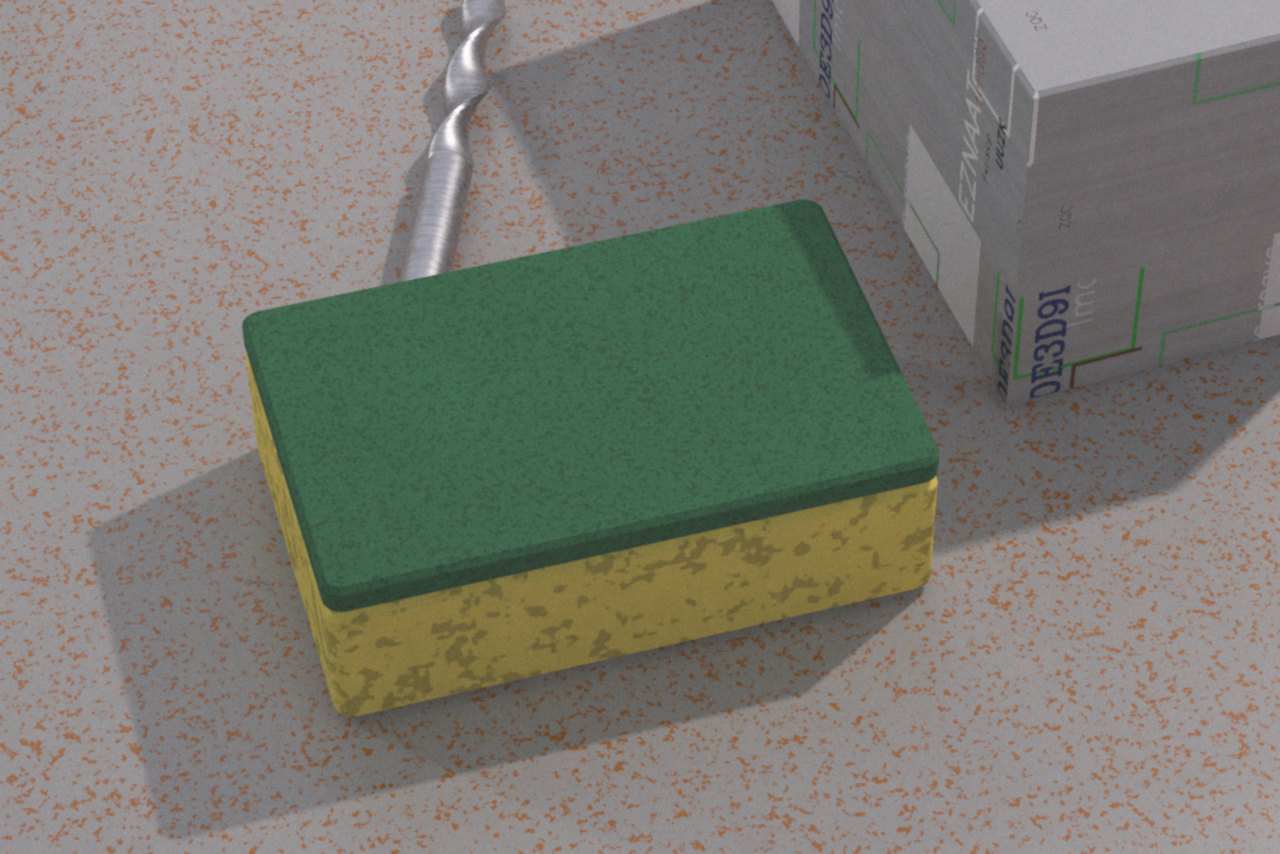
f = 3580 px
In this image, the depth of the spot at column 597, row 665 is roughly 24 inches.
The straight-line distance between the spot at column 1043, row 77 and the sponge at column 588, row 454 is 4 inches.
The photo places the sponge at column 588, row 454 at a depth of 23 inches.
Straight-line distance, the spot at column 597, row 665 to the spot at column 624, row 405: 2 inches.
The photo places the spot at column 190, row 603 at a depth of 24 inches.
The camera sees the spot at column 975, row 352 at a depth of 26 inches.
